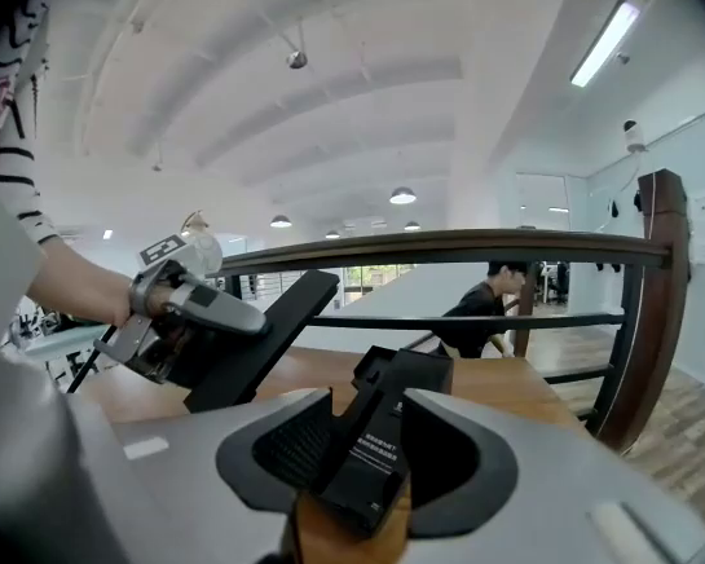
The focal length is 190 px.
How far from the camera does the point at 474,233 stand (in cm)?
42.4

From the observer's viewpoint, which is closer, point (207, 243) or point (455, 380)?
point (455, 380)

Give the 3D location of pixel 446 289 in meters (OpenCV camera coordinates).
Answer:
(0.979, 0.065, 1.891)

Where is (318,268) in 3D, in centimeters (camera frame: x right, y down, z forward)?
(-10.3, -4.2, 59.7)

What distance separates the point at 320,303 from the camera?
0.186 meters

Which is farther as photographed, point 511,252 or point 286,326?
point 511,252

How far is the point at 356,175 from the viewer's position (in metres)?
4.806

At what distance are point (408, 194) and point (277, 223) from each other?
131.02 inches

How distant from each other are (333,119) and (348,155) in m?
1.043

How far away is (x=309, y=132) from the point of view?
3.433 metres

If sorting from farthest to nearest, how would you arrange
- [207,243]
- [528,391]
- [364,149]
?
[364,149] → [207,243] → [528,391]

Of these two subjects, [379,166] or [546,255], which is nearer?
[546,255]

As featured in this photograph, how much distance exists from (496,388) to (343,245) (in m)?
0.499

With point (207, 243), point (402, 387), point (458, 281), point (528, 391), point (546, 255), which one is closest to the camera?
point (402, 387)

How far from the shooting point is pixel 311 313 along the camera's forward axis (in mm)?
178

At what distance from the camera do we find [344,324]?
1.942ft

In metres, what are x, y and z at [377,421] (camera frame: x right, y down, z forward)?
(0.024, 0.149, 0.179)

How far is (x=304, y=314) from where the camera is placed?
17.5 cm

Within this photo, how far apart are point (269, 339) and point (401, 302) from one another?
1992mm

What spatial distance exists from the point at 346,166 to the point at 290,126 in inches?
64.87

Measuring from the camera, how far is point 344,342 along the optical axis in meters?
2.028

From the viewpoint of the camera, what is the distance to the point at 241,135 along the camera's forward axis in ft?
10.600

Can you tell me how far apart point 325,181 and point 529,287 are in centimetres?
517.8
